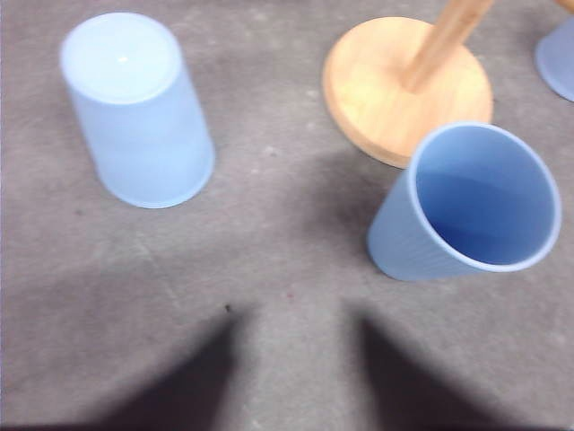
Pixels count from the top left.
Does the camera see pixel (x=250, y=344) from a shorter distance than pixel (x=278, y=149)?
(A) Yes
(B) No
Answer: A
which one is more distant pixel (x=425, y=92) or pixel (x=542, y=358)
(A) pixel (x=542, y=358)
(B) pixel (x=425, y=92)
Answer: B
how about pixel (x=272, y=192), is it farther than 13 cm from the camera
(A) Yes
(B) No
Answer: A
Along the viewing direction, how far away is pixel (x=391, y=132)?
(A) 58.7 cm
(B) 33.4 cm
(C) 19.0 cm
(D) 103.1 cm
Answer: B
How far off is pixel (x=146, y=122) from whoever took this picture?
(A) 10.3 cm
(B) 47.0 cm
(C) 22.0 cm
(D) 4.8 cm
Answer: C
